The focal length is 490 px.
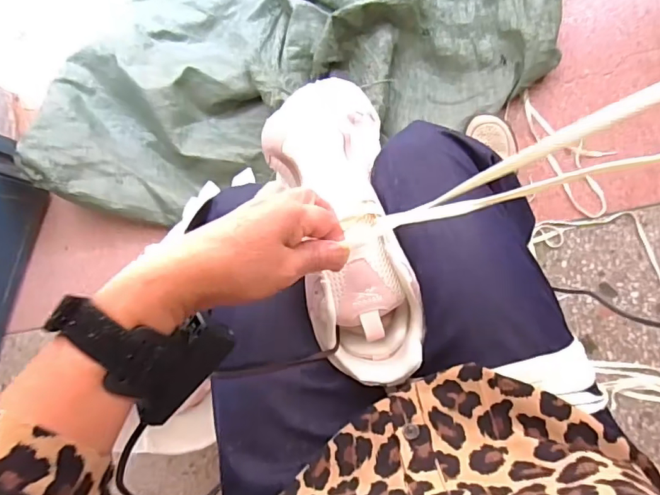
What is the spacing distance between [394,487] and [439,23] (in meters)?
0.799

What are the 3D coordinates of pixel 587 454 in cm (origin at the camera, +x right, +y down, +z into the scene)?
(16.5, 13.2, 30.2)

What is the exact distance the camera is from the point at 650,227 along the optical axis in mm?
819

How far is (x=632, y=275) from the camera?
2.680ft

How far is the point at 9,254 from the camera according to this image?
0.958 metres

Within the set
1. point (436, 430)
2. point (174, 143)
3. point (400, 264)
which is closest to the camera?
point (436, 430)

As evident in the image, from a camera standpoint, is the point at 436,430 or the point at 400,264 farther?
the point at 400,264

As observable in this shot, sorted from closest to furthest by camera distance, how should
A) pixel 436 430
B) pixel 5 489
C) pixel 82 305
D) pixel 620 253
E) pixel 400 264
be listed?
pixel 5 489, pixel 82 305, pixel 436 430, pixel 400 264, pixel 620 253

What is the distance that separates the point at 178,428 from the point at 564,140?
61.0 cm

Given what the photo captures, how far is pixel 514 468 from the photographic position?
1.054 ft

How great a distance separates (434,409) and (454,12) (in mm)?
752

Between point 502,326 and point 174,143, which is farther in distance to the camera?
point 174,143

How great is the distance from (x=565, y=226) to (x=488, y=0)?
0.421m

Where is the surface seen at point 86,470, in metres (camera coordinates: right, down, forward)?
(-0.118, 0.109, 0.243)

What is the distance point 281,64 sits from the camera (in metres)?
0.911

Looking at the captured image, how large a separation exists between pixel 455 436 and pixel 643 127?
755 mm

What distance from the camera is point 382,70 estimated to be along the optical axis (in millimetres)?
860

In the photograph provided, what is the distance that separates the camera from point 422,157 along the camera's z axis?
42.2 cm

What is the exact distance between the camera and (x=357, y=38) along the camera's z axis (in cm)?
88.9

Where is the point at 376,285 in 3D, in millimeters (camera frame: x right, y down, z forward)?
(38, 32, 397)

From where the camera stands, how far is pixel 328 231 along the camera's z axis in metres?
0.320

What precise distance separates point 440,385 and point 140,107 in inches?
31.93

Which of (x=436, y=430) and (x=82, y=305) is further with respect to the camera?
(x=436, y=430)
